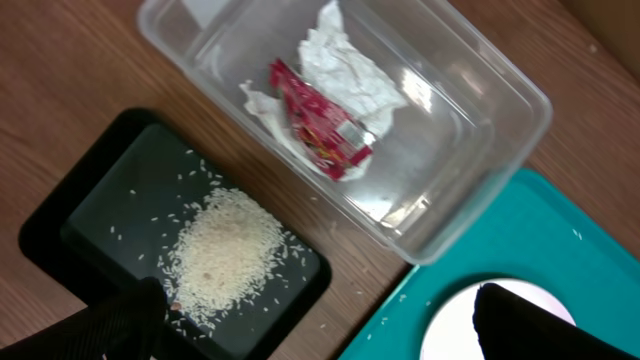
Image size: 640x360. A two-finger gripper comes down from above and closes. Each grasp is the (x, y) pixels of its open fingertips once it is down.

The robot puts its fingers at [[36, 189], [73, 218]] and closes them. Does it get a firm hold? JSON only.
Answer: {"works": true}

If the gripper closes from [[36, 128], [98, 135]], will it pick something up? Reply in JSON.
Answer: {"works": false, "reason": "misses"}

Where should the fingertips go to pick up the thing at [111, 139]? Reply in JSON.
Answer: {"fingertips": [[35, 200], [80, 204]]}

